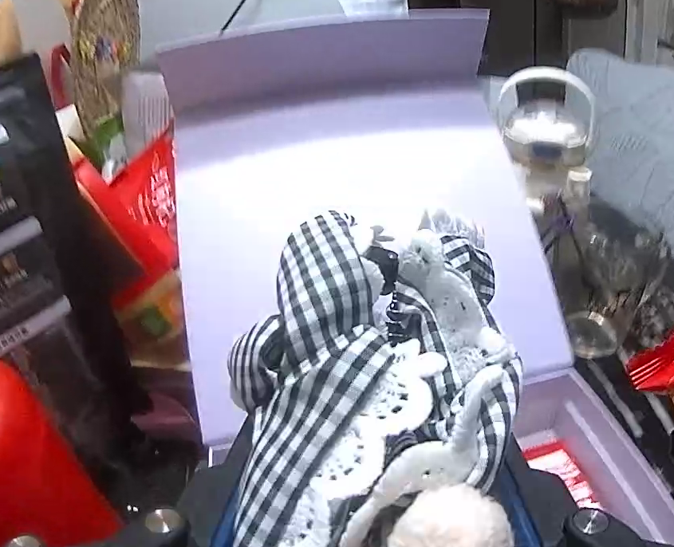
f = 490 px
**How far back from the lens is the surface at [247, 157] in m? Roughly is fine. Answer in JSON.**
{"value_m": 0.31}

**the depth at the surface at [86, 341] in m? Roughly is fine. Answer in JSON.**
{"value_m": 0.26}

**How much distance lies between the surface at [285, 214] and the surface at [86, 341], point to point in m? Roughly is fine. Answer in JSON.**
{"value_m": 0.14}

**If you measured from the camera, would the surface at [513, 13] or the surface at [232, 78] be closer? Answer in JSON.**
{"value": "surface at [232, 78]"}

**At what distance from the camera does the surface at [285, 214] appear in m? Roughly is fine. Answer in JSON.**
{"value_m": 0.29}

**Say the depth of the surface at [41, 4]. (in m) Roughly is fine. Answer in JSON.**
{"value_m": 0.56}

**How far is the surface at [624, 193] to the surface at [41, 4] in m? Roughly is fine. Answer in JSON.**
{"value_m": 0.91}

**distance camera the surface at [624, 193]
(in m) Roughly is fine. Answer in JSON.**
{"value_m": 0.61}

